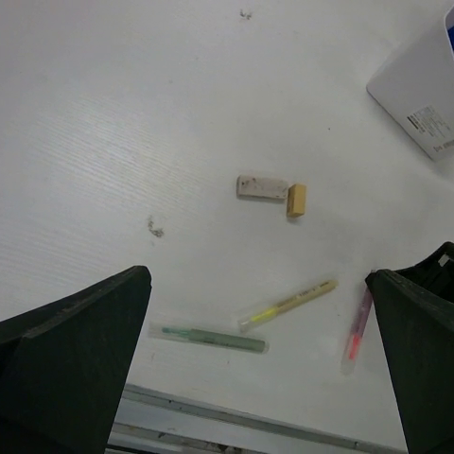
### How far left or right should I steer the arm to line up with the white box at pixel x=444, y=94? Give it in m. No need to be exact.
Right: 0.19 m.

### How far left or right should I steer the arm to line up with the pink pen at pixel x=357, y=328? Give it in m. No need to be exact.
Right: 0.10 m.

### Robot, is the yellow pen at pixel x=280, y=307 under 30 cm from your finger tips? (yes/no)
Yes.

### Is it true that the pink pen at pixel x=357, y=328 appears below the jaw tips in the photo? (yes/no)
Yes.

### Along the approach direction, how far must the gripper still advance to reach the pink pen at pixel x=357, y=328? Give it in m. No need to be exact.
Around 0.10 m.

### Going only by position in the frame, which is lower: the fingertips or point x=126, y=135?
The fingertips.

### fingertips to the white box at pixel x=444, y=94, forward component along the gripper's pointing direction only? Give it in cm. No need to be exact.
Around 30 cm.

